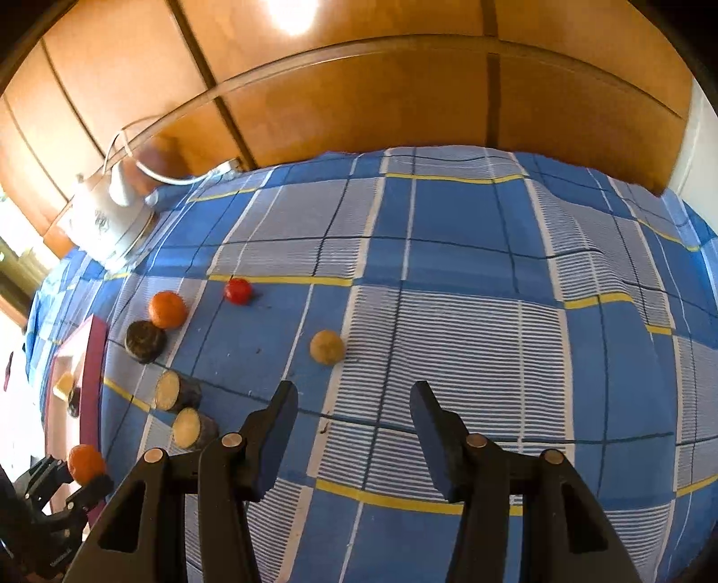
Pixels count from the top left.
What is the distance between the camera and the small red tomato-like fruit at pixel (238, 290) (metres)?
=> 0.232 metres.
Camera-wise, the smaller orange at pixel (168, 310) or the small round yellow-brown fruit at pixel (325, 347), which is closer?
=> The small round yellow-brown fruit.
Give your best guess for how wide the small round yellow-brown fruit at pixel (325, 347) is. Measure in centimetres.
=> 2.4 centimetres.
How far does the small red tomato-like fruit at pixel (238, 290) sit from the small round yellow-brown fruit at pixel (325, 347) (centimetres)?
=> 10.5 centimetres.
